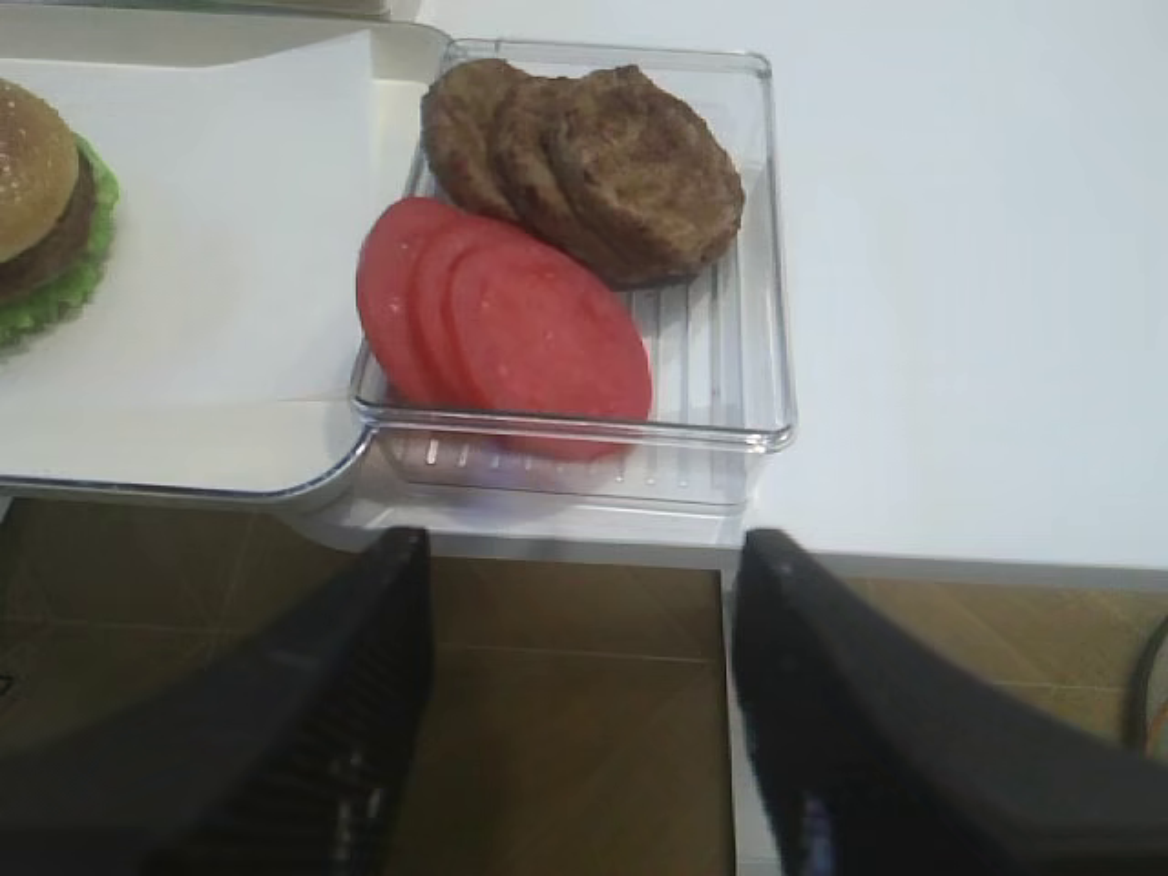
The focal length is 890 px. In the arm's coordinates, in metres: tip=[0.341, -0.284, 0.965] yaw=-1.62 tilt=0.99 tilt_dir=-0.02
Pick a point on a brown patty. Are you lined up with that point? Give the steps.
Brown patty: pixel (42, 263)
Spot straight below the gripper: (607, 813)
Offset right in the picture ≈ -0.195 m
Offset up in the picture ≈ 0.172 m
Picture right, in the arm's axes = (cos(yaw), sin(yaw)) = (cos(-1.62), sin(-1.62)) = (-0.049, -0.999)
Picture up, in the arm's axes = (-sin(yaw), cos(yaw)) = (0.999, -0.049)
Move = offset right × picture right + offset up × picture up = -0.195 × (-0.049, -0.999) + 0.172 × (0.999, -0.049) = (0.181, 0.186) m
Target = tip + move = (0.341, -0.284) + (0.181, 0.186) = (0.522, -0.098) m
Length of the move = √(0.181² + 0.186²) = 0.260 m
Lined up (within 0.02 m)? 0.260 ≥ 0.02, so no
